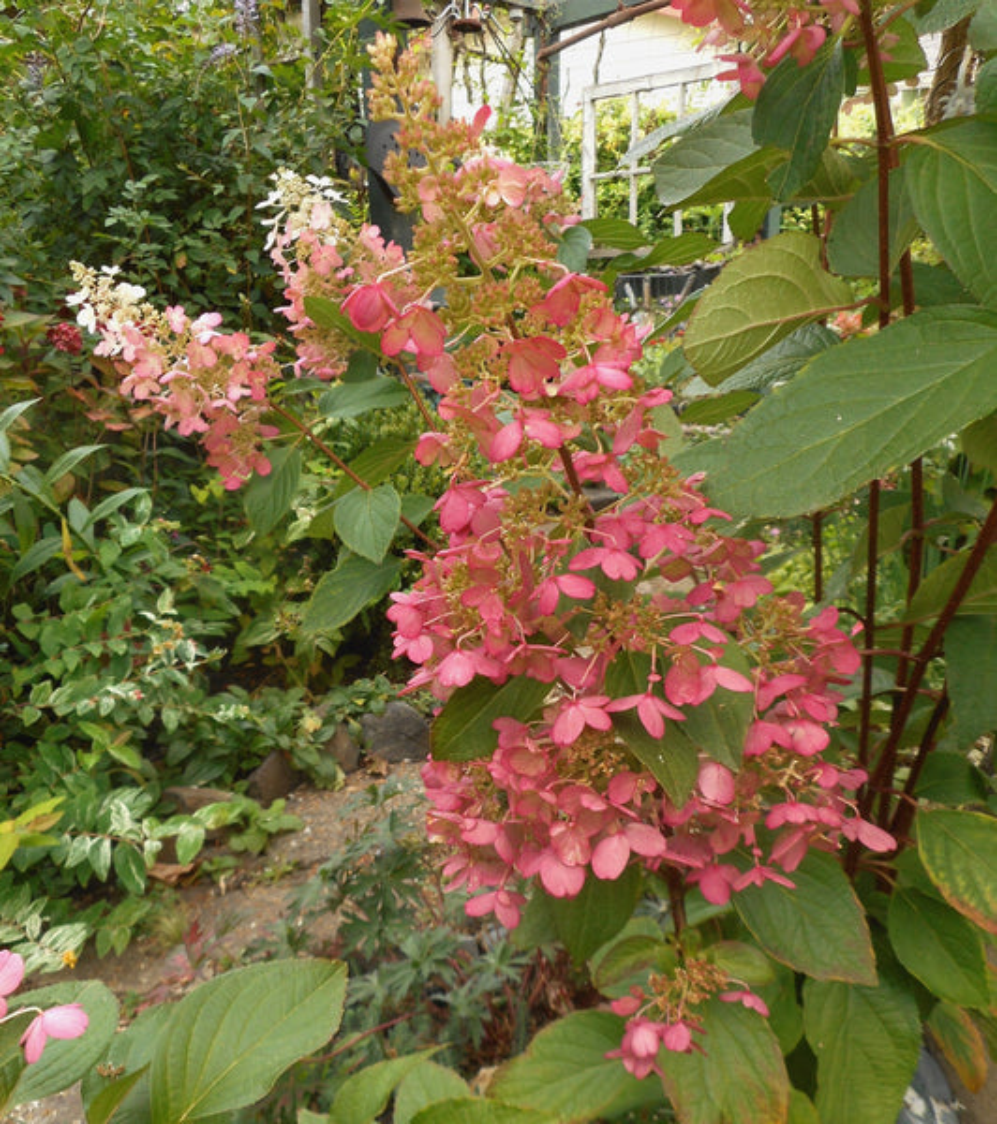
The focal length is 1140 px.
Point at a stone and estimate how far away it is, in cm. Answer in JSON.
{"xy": [396, 733], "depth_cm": 207.5}
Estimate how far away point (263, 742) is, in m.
1.90
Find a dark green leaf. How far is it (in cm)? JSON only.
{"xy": [574, 1072], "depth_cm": 78.5}
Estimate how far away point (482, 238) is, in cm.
61.8
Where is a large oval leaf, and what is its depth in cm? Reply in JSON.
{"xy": [761, 304], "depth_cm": 64.9}
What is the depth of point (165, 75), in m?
2.44
